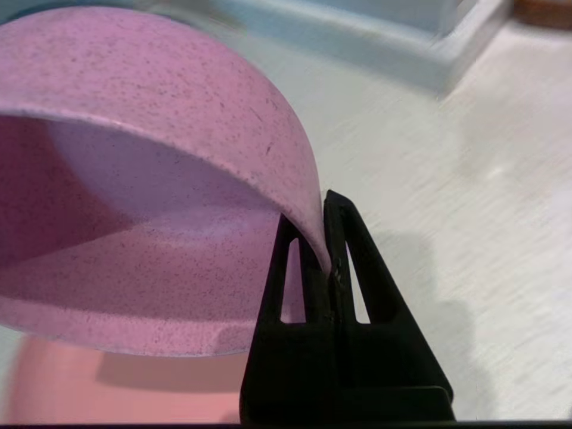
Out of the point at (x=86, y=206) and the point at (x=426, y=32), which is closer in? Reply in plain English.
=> That's the point at (x=86, y=206).
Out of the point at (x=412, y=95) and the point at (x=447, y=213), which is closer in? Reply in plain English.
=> That's the point at (x=447, y=213).
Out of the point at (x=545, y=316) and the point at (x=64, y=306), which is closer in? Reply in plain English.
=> That's the point at (x=64, y=306).
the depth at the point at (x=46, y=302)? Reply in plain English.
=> 16.5 centimetres.
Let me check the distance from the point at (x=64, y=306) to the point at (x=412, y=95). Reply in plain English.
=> About 33.3 centimetres, straight-line.
